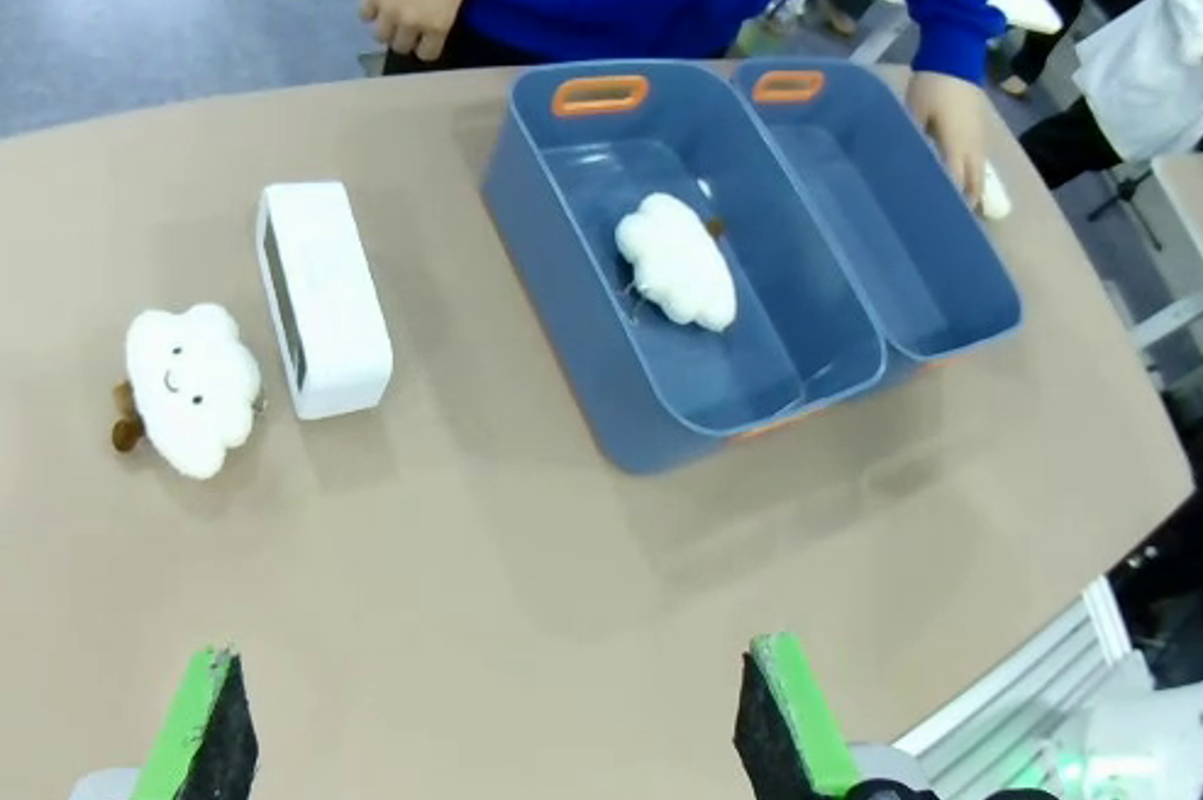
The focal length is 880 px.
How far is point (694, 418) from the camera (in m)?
0.60
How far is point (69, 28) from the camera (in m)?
1.61
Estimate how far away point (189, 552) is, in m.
0.47
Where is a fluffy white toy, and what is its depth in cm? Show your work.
Pixel: (679, 264)
Endpoints: (628, 215), (734, 320)
Span in the image = √((734 - 628)² + (320 - 215)²) = 149 px
Physical span ≈ 10.4 cm
Distance from the camera = focal length · physical span / span in the image = 880 · 10.4 / 149 = 61.4 cm
